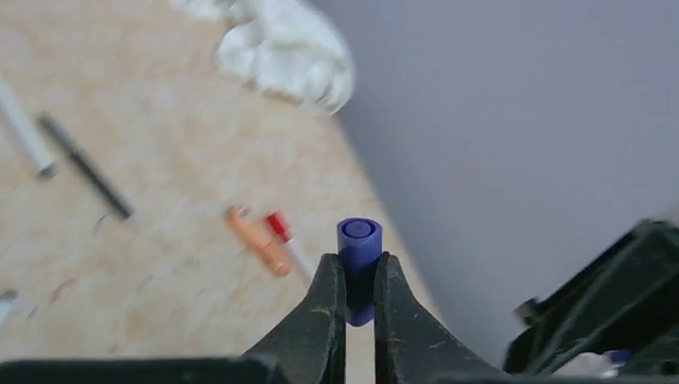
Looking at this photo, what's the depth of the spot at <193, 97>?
It's roughly 569 mm from the lens.
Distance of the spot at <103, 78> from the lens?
Approximately 490 mm.
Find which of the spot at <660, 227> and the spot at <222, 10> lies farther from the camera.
The spot at <222, 10>, by depth.
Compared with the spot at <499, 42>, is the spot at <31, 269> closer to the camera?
Yes.
